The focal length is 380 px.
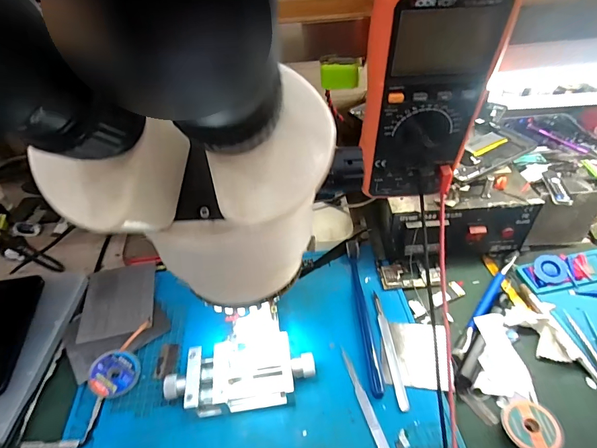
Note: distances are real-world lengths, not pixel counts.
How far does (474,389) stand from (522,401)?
0.04m

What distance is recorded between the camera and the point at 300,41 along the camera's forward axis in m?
0.38

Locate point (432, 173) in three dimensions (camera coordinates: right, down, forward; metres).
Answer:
(0.120, -0.045, 0.335)

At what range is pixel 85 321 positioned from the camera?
422 mm

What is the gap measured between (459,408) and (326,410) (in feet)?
0.40

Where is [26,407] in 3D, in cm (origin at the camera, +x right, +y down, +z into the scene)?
(-25.8, 17.4, 35.6)

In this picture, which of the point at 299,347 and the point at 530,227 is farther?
the point at 530,227

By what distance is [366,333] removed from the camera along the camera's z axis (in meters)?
0.39

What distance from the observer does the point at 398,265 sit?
459 mm

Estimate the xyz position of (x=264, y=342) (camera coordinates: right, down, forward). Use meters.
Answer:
(-0.034, 0.116, 0.371)

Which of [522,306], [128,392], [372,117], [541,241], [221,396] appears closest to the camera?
[372,117]

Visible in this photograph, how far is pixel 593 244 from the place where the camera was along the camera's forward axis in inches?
18.37

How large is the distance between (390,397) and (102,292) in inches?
13.60

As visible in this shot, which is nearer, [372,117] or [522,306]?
[372,117]

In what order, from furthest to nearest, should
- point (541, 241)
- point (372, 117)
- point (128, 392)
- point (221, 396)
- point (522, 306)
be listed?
1. point (541, 241)
2. point (522, 306)
3. point (128, 392)
4. point (221, 396)
5. point (372, 117)

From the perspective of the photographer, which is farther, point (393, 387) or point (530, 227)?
point (530, 227)

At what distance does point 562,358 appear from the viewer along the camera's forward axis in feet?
1.18

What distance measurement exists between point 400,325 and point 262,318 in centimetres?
14.7

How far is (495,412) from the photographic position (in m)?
0.33

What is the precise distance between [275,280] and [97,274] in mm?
325

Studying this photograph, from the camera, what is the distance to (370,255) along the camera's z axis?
46.9 cm

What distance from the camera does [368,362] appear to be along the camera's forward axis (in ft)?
1.22

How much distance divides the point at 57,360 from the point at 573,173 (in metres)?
0.72
